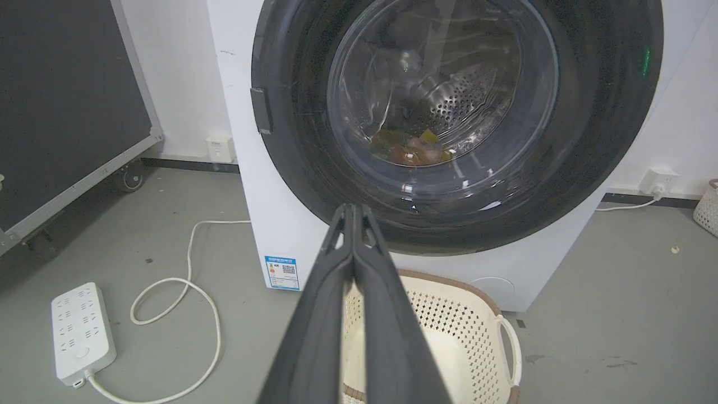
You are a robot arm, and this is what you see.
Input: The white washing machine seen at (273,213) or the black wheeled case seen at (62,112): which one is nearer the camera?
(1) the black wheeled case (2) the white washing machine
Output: (2) the white washing machine
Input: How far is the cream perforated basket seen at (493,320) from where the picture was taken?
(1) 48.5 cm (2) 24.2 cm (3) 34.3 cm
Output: (1) 48.5 cm
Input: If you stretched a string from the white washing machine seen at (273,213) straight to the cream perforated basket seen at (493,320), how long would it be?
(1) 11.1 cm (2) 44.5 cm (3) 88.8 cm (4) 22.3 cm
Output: (2) 44.5 cm
